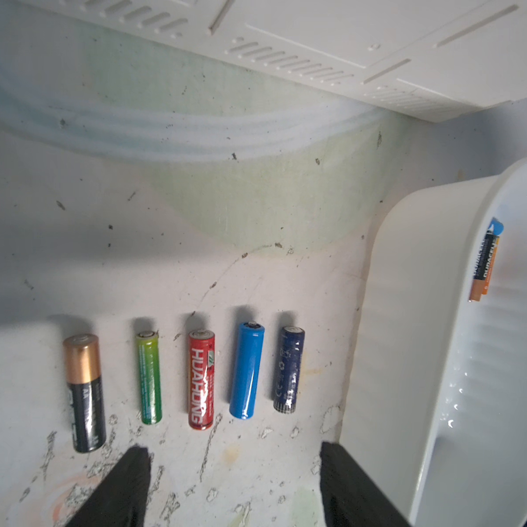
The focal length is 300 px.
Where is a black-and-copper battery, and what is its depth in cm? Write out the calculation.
Pixel: (81, 344)
Endpoints: (80, 334), (91, 450)
Span in the image = sqrt((91 - 80)^2 + (450 - 334)^2) = 117 px
Actual span ≈ 4.9 cm
Distance from the camera = focal length * actual span / span in the image = 300 * 4.9 / 117 = 12.6 cm
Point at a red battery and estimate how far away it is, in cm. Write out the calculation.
Pixel: (200, 339)
Endpoints: (201, 329), (201, 429)
Span in the image = 429 - 329 = 100 px
Actual span ≈ 4.9 cm
Distance from the camera = focal length * actual span / span in the image = 300 * 4.9 / 100 = 14.7 cm
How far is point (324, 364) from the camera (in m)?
0.196
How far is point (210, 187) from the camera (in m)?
0.142
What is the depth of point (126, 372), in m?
0.144
